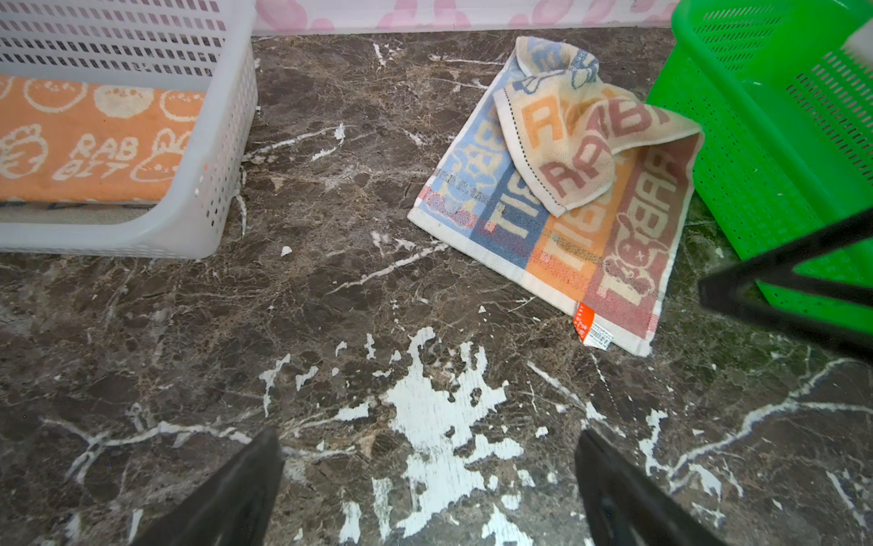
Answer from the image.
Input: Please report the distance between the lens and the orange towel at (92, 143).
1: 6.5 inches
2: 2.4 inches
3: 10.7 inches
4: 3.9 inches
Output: 3
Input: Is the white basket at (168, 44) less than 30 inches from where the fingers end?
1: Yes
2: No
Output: 1
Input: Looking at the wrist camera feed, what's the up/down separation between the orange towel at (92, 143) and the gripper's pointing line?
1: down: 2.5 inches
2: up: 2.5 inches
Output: 2
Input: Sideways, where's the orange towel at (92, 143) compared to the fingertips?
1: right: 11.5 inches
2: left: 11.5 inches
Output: 2
